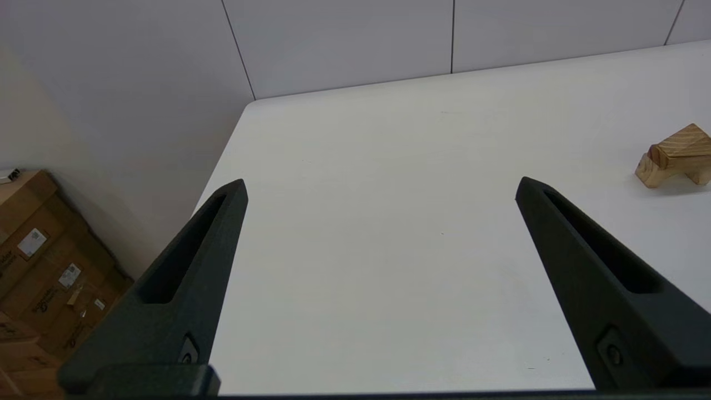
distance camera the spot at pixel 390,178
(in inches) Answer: 18.9
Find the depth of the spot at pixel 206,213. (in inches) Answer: 4.0
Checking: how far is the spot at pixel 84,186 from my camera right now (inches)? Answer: 37.7
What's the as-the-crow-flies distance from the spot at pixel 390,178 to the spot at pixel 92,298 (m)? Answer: 1.078
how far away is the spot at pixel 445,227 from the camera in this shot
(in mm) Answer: 401
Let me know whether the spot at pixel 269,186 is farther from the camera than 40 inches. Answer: no
